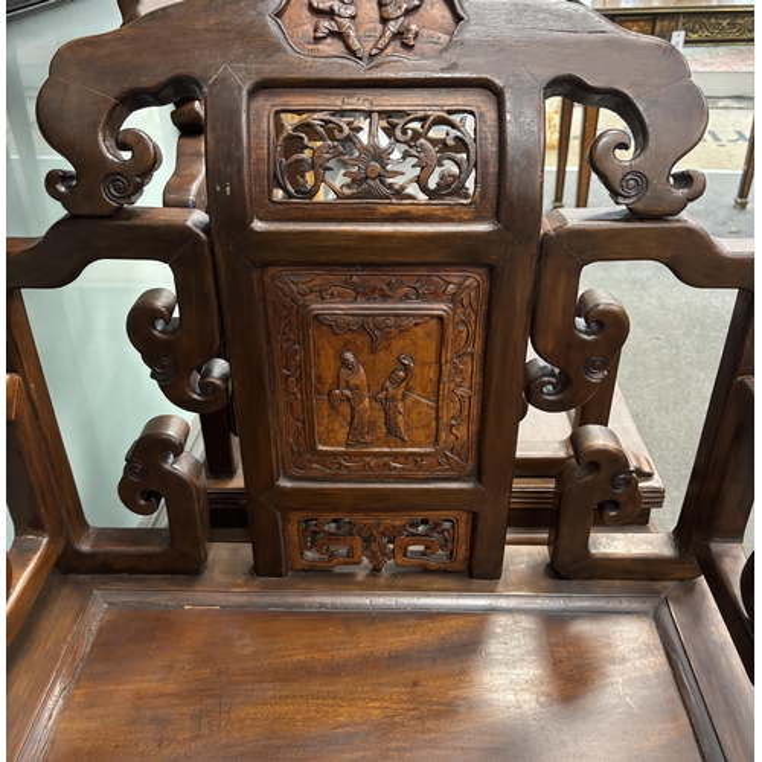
Looking at this photo, what's the depth of the carved lattice panel @ column 375, row 156? [mm] No need to be exact. Leave out the unit. 951
Give me the depth of the surface at column 28, row 553. [mm] No need to be exact. Leave out the unit. 1102
what depth is the carved human figure @ column 355, row 398 at
[mm] No need to be exact. Leave out the unit. 1049
